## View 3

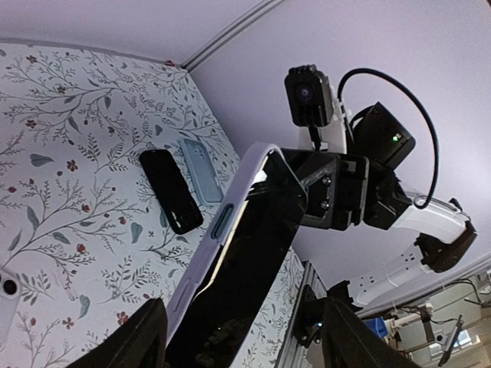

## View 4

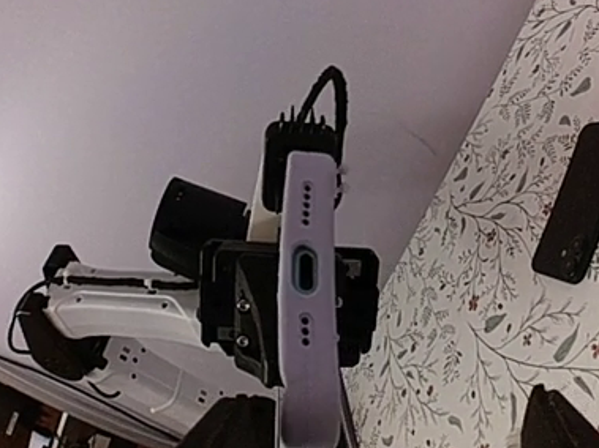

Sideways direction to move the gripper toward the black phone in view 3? left
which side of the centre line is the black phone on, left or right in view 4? right
